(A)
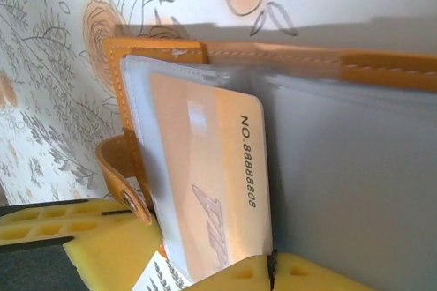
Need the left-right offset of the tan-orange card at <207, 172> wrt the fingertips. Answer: Centering the tool tip on the tan-orange card at <207, 172> calls for a sideways translation of 0.019 m left.
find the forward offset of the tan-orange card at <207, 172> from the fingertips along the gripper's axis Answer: Ignoring sideways offset, the tan-orange card at <207, 172> is ahead of the fingertips along the gripper's pointing direction by 0.019 m.
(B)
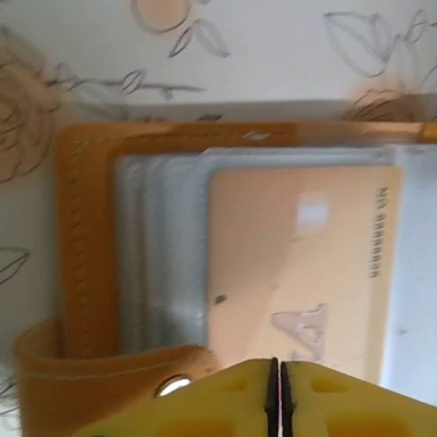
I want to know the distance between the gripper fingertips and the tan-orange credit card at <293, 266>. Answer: The tan-orange credit card at <293, 266> lies roughly 0.033 m from the fingertips.
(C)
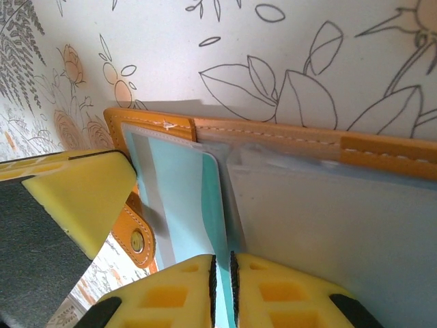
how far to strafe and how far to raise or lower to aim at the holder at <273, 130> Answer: The planar move that aligns the end effector with the holder at <273, 130> is 0.012 m right and 0.051 m up.
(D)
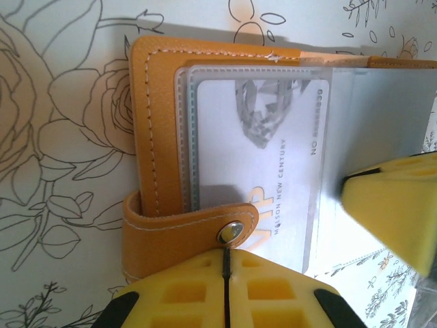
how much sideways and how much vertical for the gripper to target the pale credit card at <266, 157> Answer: Before approaching the pale credit card at <266, 157>, the arm must first move 0.014 m right and 0.034 m up.
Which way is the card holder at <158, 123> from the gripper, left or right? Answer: Measured against the claw, the card holder at <158, 123> lies left.
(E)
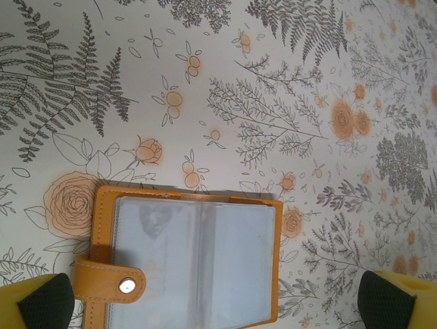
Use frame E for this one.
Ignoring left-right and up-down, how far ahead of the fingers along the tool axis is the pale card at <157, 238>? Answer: The fingertips would come level with the pale card at <157, 238> after a forward move of 0.089 m.
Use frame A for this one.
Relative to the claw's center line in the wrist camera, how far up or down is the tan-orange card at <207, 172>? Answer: To bring the jaws onto the tan-orange card at <207, 172> vertically in the wrist view, the gripper should travel 0.020 m up.
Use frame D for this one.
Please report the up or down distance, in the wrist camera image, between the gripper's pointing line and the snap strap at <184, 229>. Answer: In the eye-in-hand camera, the up/down gap between the gripper's aim and the snap strap at <184, 229> is 0.022 m up.
